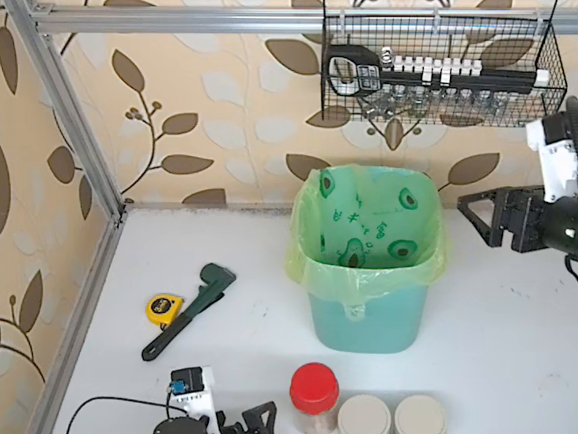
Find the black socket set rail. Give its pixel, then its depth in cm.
(349, 69), 86.3 cm
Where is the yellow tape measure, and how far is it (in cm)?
(162, 309), 104.1 cm
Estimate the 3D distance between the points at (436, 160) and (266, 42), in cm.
40.0
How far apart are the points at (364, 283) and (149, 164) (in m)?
0.631
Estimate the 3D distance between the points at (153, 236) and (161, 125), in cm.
23.5
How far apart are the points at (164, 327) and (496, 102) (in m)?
0.673
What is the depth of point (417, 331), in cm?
101.9
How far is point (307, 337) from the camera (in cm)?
101.9
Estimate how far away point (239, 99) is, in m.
1.061
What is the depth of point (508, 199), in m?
0.610
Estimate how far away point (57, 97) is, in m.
1.029
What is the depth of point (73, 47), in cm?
98.9
